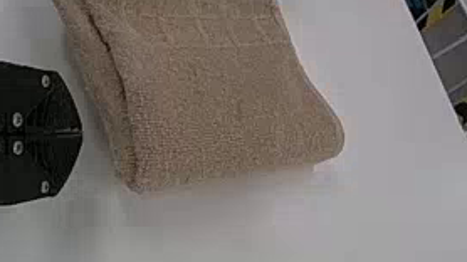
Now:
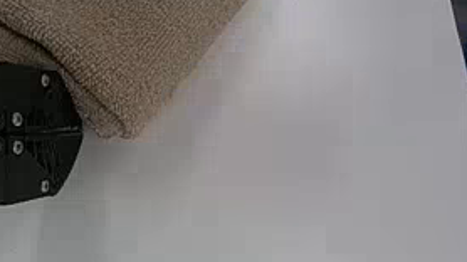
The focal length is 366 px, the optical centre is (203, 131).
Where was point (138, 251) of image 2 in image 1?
out of view
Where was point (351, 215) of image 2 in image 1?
out of view
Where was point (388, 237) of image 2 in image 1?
out of view
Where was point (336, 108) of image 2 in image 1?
[398, 192]
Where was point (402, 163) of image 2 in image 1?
[452, 238]
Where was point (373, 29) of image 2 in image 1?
[408, 130]
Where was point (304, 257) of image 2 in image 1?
out of view
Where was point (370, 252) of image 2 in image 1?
out of view
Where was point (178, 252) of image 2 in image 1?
out of view
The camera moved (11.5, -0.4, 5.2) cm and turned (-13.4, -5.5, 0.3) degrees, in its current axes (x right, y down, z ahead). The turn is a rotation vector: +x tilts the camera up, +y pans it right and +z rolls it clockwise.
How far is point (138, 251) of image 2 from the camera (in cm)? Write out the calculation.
Match in image 1: out of view, so can't triangulate
Depth ≈ 19.9 cm
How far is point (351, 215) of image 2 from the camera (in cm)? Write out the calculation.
Match in image 1: out of view, so can't triangulate
Depth ≈ 25.1 cm
